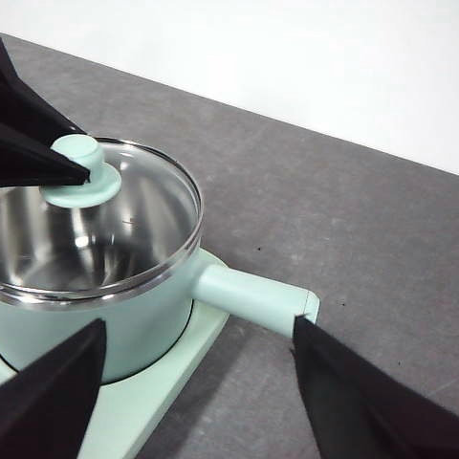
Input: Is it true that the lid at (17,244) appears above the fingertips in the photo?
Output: Yes.
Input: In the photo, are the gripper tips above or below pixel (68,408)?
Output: In the photo, the gripper tips are above pixel (68,408).
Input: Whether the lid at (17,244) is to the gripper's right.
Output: No
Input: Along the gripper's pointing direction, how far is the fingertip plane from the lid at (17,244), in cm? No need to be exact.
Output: 14 centimeters more.
